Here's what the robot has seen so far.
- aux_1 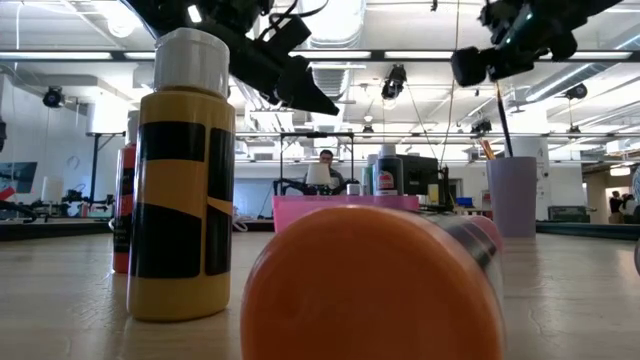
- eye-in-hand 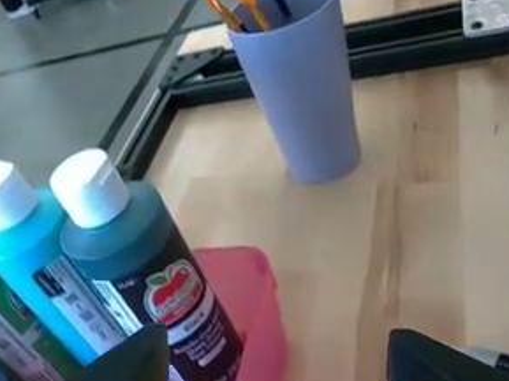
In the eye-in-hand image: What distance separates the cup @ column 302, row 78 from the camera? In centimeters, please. 37.3 centimeters or so.
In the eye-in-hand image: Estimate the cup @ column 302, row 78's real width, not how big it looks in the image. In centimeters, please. I'd estimate 6.7 centimeters.
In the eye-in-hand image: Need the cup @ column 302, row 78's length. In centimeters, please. It measures roughly 12.3 centimeters.
